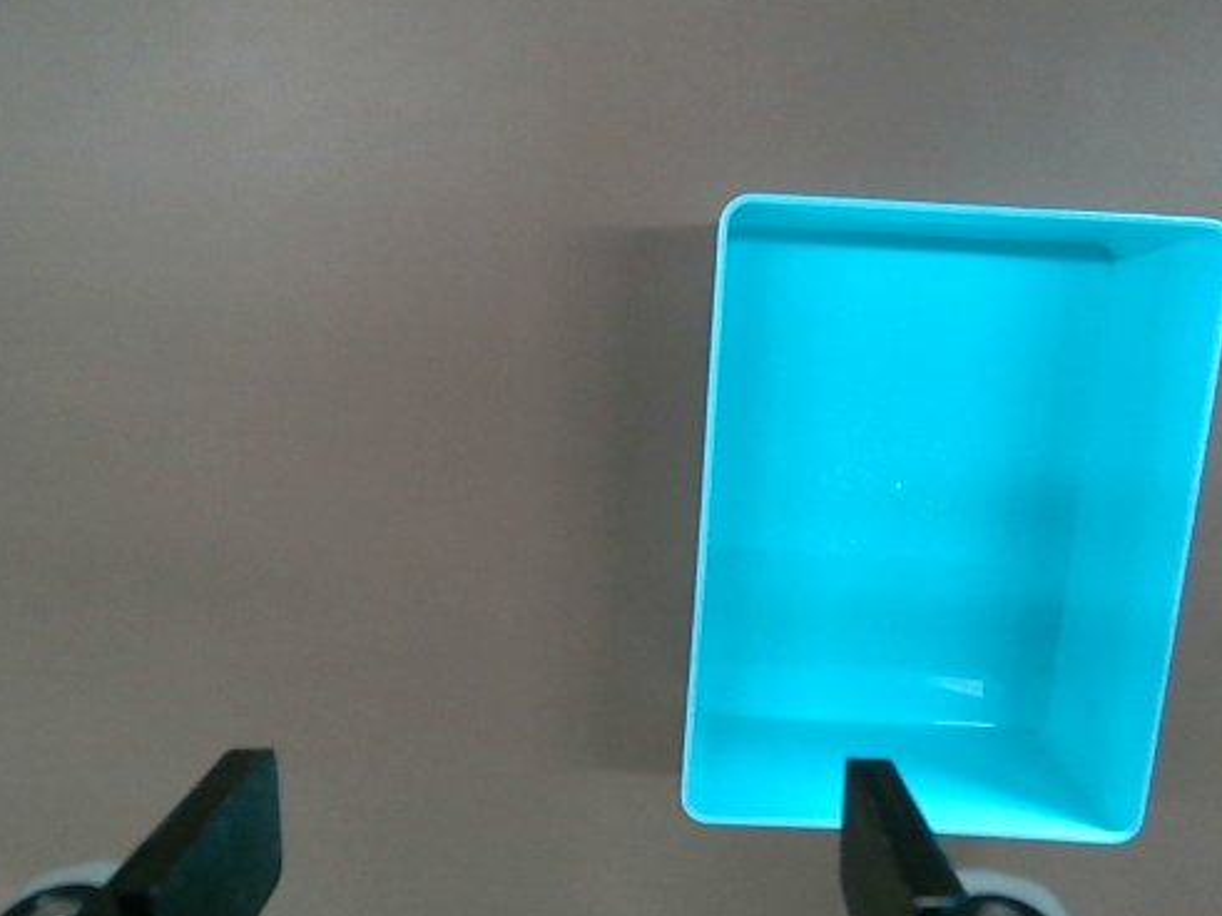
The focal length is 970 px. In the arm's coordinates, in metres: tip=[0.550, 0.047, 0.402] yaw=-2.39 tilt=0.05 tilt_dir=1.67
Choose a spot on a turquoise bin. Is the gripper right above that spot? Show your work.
Turquoise bin: pixel (961, 394)
Where the gripper would land: (629, 418)
Error right in the image ≈ 0.192 m
Error up in the image ≈ 0.012 m
Image right, in the arm's axes = (cos(yaw), sin(yaw)) = (cos(-2.39), sin(-2.39)) = (-0.731, -0.683)
Image up, in the arm's axes = (-sin(yaw), cos(yaw)) = (0.683, -0.731)
Move = error right × image right + error up × image up = 0.192 × (-0.731, -0.683) + 0.012 × (0.683, -0.731) = (-0.132, -0.140) m
New position = tip + move = (0.550, 0.047) + (-0.132, -0.140) = (0.418, -0.093) m
Length of the move = √((-0.132)² + (-0.140)²) = 0.192 m
Lined up (within 0.02 m)? 0.192 ≥ 0.02, so no
